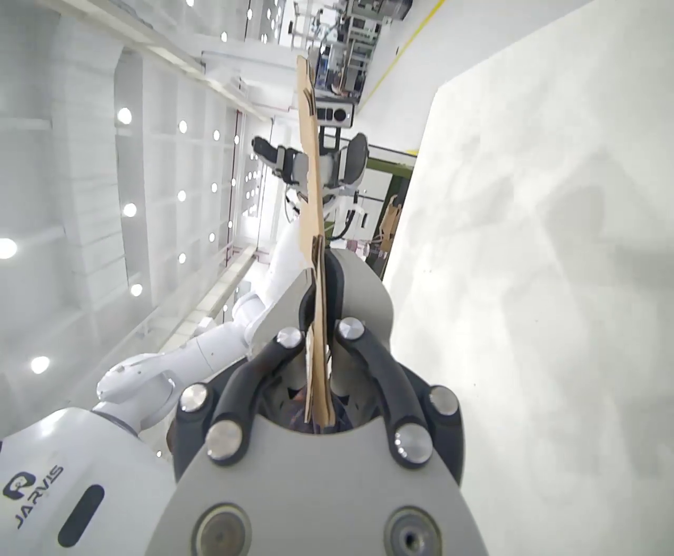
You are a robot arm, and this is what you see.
Operator: depth from camera for the surface at [106, 209]
Measure in feet. Round it. Return JSON.
Robot: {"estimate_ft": 13}
Operator: Need depth of the surface at [187, 251] from the camera. Measure in feet. Round it. Return JSON.
Robot: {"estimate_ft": 20}
Operator: I'd like the distance from the camera to the surface at [144, 347]. Measure in feet. Round it. Return JSON.
Robot: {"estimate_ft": 16}
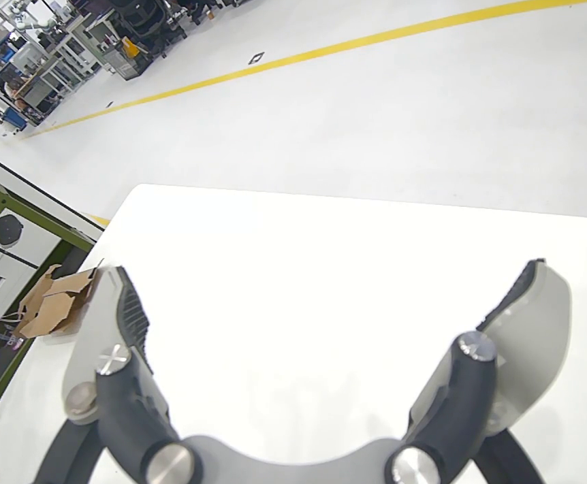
Operator: depth from camera for the surface at [346, 154]
Measure in feet. Round it. Return JSON.
Robot: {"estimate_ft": 5}
Operator: Need depth of the surface at [62, 344] from the camera. Measure in feet. Round it. Return JSON.
Robot: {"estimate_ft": 2}
Operator: I'd like the distance from the camera to the surface at [406, 374]. Measure in feet. Round it. Return JSON.
Robot: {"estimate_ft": 1}
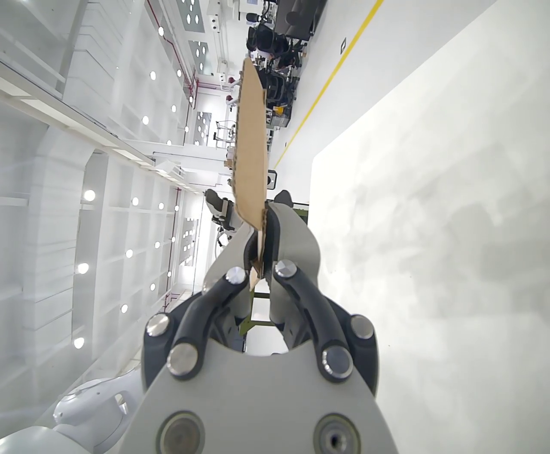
Operator: depth from camera for the surface at [141, 175]
Measure in feet. Round it. Return JSON.
Robot: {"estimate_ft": 19}
Operator: Need depth of the surface at [401, 111] from the camera. Measure in feet. Round it. Return JSON.
Robot: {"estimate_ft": 1}
Operator: I'd like the distance from the camera to the surface at [233, 48]. Measure in feet. Round it. Return JSON.
Robot: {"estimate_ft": 19}
